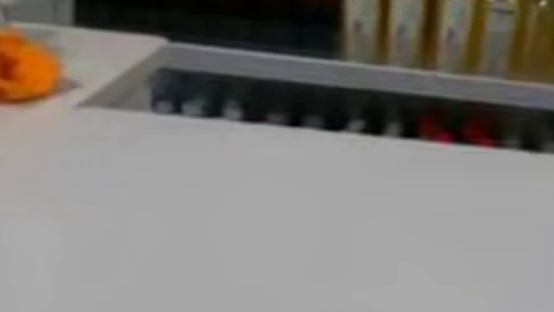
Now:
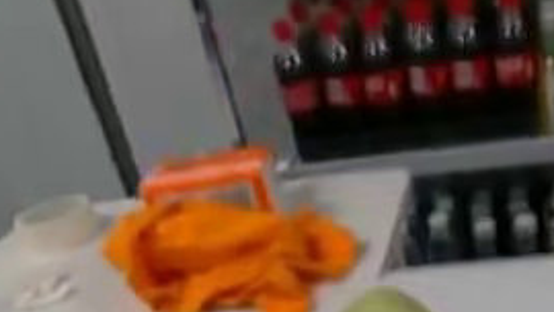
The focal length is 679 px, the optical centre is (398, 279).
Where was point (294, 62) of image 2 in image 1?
out of view
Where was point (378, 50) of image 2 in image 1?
out of view
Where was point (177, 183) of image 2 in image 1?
out of view
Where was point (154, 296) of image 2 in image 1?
out of view
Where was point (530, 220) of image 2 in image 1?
hidden
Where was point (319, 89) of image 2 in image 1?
out of view
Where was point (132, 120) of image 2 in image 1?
out of view
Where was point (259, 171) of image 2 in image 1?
out of view
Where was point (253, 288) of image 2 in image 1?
out of view
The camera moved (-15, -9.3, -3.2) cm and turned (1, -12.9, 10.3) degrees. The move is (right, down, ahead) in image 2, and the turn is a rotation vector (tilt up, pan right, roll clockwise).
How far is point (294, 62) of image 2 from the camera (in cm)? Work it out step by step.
Match in image 1: out of view, so can't triangulate
Depth by eye ≈ 108.3 cm
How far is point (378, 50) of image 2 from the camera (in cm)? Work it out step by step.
Match in image 1: out of view, so can't triangulate
Depth by eye ≈ 105.6 cm
